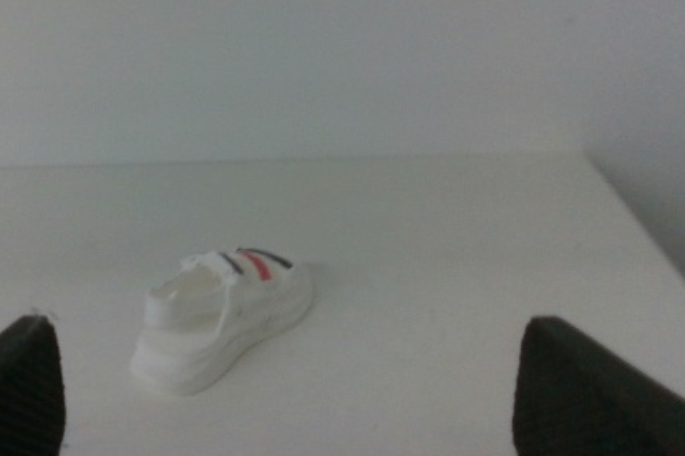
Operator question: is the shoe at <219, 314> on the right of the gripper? No.
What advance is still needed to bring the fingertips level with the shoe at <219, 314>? 27.0 cm.
